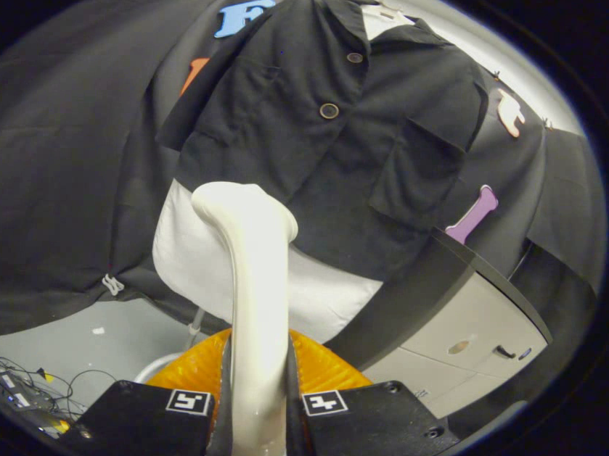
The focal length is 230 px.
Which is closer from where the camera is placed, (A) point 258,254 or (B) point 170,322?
(A) point 258,254

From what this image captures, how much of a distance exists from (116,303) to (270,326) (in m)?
1.444

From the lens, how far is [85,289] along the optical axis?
842 mm

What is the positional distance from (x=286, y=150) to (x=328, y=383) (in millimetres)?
280

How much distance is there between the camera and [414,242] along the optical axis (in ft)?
1.004

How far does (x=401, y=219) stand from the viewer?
298 millimetres

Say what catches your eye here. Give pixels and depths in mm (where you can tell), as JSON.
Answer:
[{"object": "hanger", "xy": [394, 11]}, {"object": "light cabinet", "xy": [468, 343]}, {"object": "black shirt", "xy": [316, 141], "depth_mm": 280}, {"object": "garment steamer", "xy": [258, 293], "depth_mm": 119}]

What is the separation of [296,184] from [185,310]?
1178 mm

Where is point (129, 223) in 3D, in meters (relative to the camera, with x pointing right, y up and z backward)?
(-0.847, 0.036, -0.912)

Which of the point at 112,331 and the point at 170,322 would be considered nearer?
the point at 112,331

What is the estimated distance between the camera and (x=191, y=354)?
91mm

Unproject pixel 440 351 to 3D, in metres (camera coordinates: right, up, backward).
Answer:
(0.233, -0.218, -0.274)

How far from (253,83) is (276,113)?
0.071 m

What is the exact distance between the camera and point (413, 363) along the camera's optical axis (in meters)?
0.288

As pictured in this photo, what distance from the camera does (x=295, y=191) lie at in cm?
28.7

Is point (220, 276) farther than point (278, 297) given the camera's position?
Yes

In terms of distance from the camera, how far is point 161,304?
1.102 meters

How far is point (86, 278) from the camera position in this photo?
2.716ft
